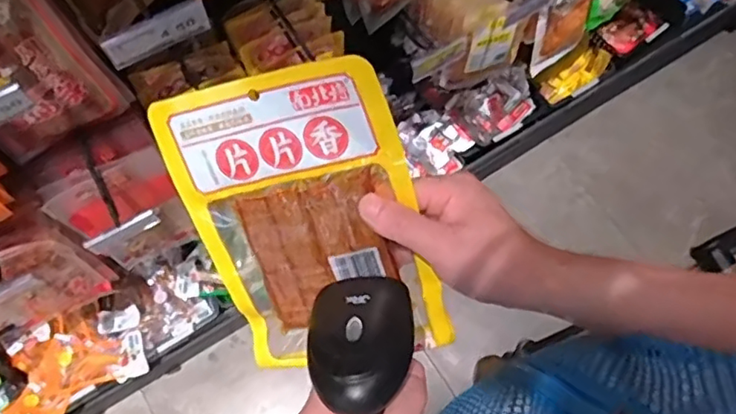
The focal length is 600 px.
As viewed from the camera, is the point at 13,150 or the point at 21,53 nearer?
the point at 21,53

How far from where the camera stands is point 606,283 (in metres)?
0.367

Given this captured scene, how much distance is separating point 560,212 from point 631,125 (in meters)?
0.340

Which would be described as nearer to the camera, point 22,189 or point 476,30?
point 22,189

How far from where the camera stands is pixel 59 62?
0.746 meters

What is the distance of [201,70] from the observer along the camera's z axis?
3.352ft

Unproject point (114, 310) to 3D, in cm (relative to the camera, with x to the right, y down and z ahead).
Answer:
(-51.6, 21.1, 121.3)

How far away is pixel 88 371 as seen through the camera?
1164 mm

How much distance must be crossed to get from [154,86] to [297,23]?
0.262 metres

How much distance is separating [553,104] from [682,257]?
526 millimetres

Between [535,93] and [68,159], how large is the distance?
104.9 cm

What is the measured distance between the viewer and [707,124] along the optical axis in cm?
169.1

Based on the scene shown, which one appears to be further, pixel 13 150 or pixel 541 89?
pixel 541 89

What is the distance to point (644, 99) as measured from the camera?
5.535 ft

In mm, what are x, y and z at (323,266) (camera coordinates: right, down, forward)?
(-33, 43, 432)

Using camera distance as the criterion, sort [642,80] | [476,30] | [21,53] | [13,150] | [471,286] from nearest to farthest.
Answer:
[471,286] < [21,53] < [13,150] < [476,30] < [642,80]

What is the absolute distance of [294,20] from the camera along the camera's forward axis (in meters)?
1.012

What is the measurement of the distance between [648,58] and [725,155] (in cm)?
35.8

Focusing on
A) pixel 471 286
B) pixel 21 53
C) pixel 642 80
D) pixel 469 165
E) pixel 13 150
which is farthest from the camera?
pixel 642 80

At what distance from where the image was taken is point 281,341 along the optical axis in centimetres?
46.9

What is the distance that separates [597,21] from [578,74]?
0.879ft

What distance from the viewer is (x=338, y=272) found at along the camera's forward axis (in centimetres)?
42.9

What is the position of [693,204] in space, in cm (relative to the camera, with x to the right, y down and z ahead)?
(87.6, -0.7, 160.3)
